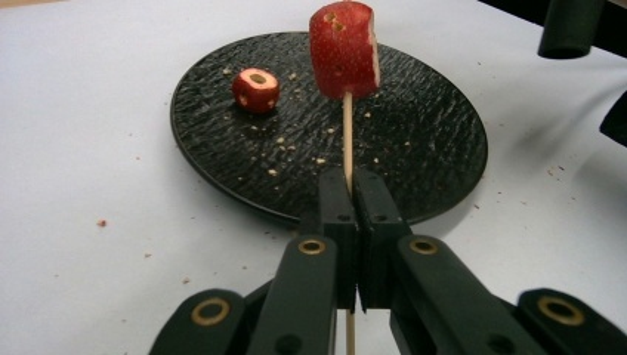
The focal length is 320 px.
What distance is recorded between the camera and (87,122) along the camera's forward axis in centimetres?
21.1

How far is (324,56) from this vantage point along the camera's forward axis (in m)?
0.098

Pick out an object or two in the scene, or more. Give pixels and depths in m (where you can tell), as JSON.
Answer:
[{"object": "red fruit chunk", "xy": [343, 51], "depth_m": 0.096}, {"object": "thin wooden skewer", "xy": [346, 136]}]

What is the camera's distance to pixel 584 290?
167 mm

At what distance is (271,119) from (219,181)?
0.246 ft

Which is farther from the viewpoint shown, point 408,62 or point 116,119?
point 408,62

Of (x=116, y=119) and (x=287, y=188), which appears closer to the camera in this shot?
(x=287, y=188)

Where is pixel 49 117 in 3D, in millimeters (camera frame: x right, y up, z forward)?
(-175, 40, 211)

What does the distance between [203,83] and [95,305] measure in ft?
0.486

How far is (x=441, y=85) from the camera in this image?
0.253 metres

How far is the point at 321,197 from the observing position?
90mm

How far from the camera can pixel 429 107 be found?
0.242 m

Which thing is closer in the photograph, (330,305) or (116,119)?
(330,305)

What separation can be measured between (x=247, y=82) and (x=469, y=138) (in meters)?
0.150

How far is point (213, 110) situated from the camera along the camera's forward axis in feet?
0.689

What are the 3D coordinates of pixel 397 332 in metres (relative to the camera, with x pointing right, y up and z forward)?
(0.019, -0.036, 0.074)

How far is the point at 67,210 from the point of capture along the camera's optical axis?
0.165 metres

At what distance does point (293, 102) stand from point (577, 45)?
0.172 metres
